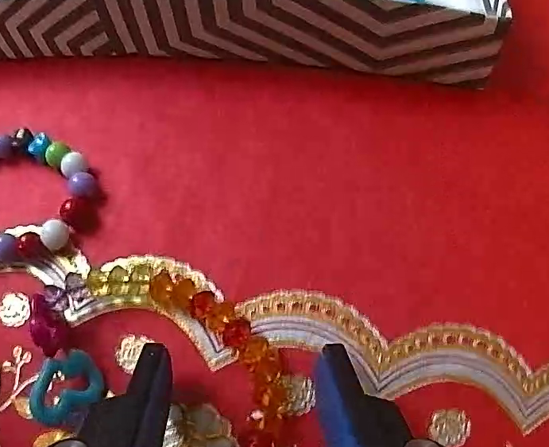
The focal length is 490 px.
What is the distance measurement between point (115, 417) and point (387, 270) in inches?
3.42

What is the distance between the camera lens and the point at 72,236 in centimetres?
14.9

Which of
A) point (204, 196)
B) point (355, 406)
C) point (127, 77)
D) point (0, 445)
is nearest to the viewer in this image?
point (355, 406)

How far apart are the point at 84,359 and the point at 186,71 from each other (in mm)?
113

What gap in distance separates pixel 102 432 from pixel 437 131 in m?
0.14

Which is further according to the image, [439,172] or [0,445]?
[439,172]

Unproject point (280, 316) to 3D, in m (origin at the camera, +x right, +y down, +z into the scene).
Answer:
(0.002, 0.026, 0.135)

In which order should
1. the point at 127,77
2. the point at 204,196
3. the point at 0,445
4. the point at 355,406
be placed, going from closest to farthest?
the point at 355,406, the point at 0,445, the point at 204,196, the point at 127,77

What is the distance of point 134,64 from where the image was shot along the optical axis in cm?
18.5

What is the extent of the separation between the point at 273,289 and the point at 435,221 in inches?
2.16

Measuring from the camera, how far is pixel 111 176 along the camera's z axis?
15.9 centimetres

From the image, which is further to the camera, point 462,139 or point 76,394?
point 462,139

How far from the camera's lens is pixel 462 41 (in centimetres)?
15.2

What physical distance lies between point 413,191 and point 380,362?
5.6 cm

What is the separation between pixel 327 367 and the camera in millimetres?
110

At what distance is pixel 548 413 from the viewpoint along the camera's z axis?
11.8 centimetres

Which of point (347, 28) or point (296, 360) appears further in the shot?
point (347, 28)

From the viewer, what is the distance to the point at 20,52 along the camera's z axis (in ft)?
0.60

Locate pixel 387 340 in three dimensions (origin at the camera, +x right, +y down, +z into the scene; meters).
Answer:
(0.032, 0.032, 0.131)

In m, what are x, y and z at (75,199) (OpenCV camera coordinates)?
(-0.063, -0.008, 0.148)

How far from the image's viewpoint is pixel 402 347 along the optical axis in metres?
0.13

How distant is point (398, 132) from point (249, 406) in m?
0.10

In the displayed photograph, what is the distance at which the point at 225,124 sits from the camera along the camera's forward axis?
0.17 metres
